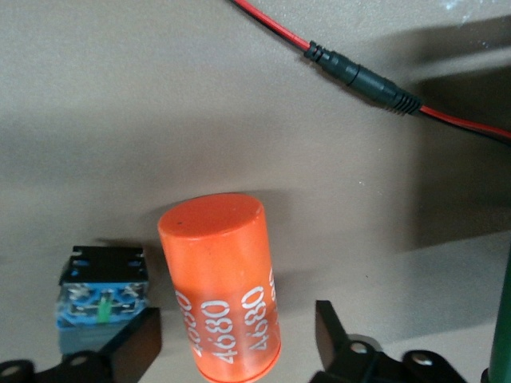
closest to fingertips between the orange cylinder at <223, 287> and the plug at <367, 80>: the orange cylinder
